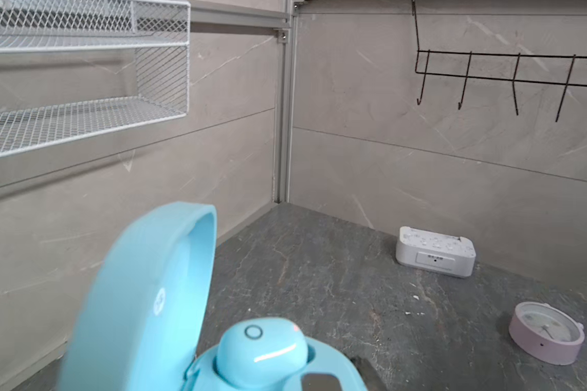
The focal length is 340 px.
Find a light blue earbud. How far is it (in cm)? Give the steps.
Position in the image: (262, 353)
Opposite edges: (216, 361), (306, 343)
Size in pixels = sqrt((306 - 216)^2 + (361 - 343)^2) = 92 px
Physical size: about 2.2 cm
Depth = focal length * physical size / size in pixels = 340 * 2.2 / 92 = 8.1 cm
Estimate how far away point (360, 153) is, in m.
0.847
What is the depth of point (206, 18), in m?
0.587
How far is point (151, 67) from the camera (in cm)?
47.6
